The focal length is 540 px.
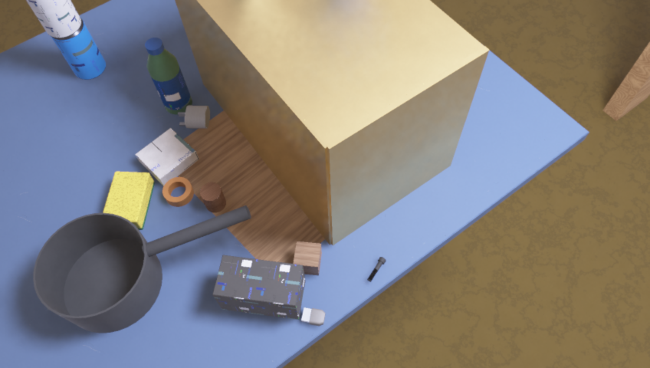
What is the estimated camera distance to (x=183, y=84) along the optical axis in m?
1.03

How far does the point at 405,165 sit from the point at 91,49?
0.67m

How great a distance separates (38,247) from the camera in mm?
945

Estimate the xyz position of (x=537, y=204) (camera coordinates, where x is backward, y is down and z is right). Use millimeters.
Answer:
(-1919, 72, 752)

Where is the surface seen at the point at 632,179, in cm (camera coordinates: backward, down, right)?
(-195.9, -1.8, 111.0)

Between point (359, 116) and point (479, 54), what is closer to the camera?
point (359, 116)

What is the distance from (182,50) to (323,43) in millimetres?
514

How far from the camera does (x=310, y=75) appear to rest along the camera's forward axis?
72.7 cm

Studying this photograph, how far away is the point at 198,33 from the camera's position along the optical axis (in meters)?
0.91

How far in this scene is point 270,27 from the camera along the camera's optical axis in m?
0.77

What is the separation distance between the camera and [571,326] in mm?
1705

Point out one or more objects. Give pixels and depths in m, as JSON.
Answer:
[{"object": "box", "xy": [260, 287], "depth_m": 0.819}, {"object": "plug", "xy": [313, 317], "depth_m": 0.857}]

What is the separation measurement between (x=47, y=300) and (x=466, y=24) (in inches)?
80.52

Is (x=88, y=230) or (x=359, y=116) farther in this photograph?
(x=88, y=230)

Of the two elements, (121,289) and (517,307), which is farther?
(517,307)

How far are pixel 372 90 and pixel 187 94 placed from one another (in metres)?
0.48

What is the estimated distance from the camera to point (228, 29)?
773 mm

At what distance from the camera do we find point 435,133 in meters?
0.84
